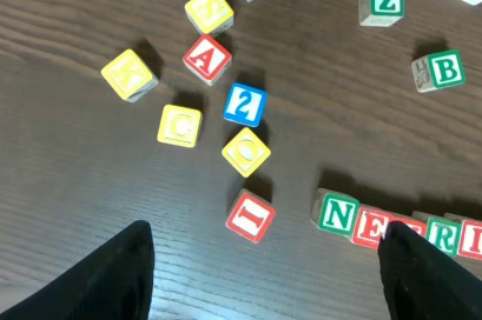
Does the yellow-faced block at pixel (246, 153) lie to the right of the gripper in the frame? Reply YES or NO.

NO

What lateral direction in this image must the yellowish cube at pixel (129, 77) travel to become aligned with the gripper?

Right

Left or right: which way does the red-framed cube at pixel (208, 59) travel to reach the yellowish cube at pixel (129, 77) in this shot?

Left

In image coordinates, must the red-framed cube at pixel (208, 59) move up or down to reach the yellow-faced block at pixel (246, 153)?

Down

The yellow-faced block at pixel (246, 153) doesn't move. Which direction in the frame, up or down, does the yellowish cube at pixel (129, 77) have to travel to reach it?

Down

